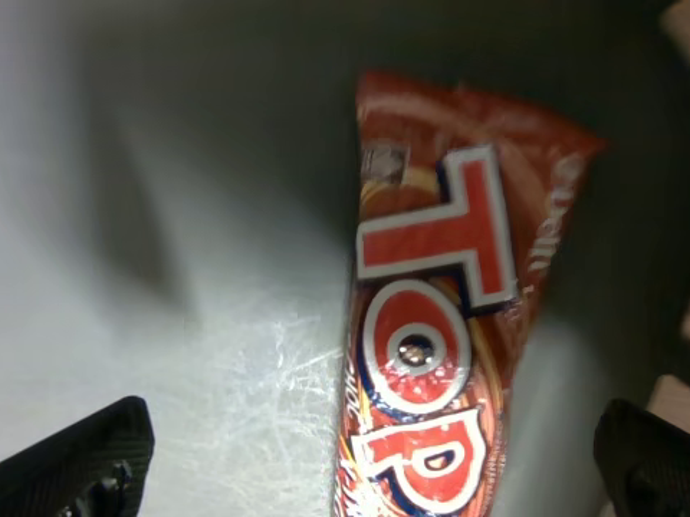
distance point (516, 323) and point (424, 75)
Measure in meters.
0.060 m
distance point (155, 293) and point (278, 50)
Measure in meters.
0.066 m
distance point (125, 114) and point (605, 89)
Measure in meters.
0.110 m
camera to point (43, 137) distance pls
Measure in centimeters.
11.2 cm
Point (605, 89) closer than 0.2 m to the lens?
Yes
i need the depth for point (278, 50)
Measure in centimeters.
10.7 cm
